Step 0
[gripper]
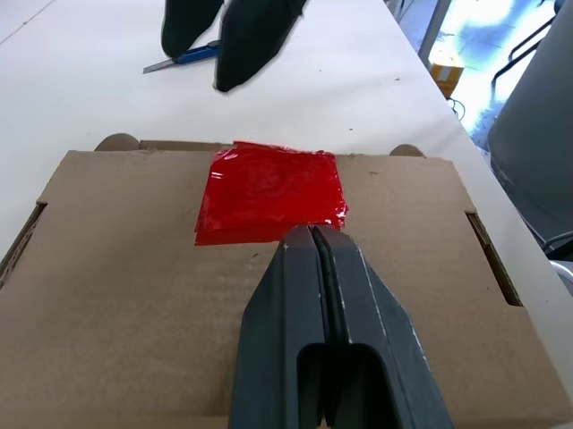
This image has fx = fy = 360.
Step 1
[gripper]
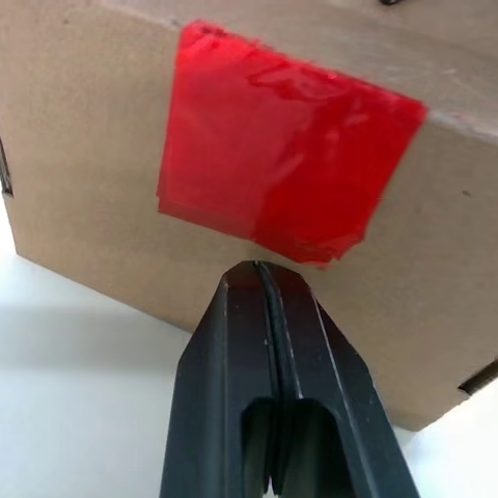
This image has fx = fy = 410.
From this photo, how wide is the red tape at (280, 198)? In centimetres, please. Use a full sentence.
To fit around the red tape at (280, 198), the fingers should spread 4.1 centimetres.
